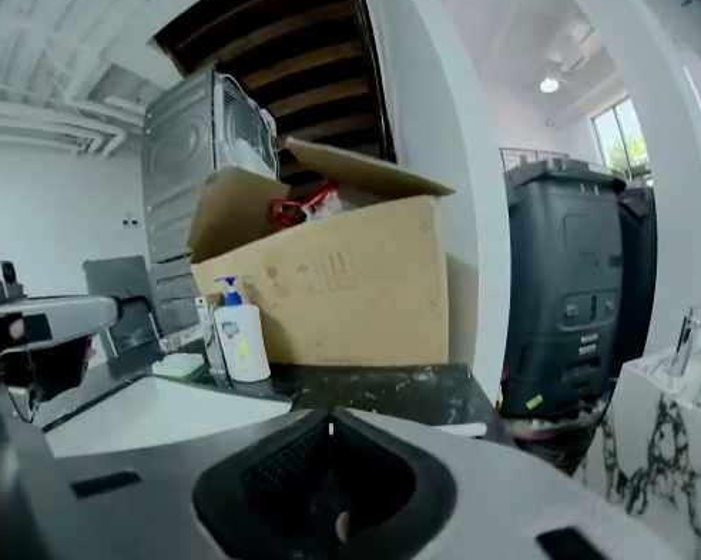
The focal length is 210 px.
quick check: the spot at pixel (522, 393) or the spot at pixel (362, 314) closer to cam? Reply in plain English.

The spot at pixel (362, 314) is closer to the camera.

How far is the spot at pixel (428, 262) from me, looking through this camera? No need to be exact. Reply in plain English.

33 centimetres.

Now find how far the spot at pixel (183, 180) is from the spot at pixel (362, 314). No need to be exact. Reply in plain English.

Straight line: 89 centimetres.

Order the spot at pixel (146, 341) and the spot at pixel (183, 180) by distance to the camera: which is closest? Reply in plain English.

Should be the spot at pixel (183, 180).

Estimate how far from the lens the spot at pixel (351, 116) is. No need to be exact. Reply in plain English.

Somewhere near 159 centimetres.

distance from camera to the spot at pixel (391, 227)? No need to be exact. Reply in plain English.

32 centimetres, roughly.

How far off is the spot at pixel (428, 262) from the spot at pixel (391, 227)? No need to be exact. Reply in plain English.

It comes to 8 centimetres.

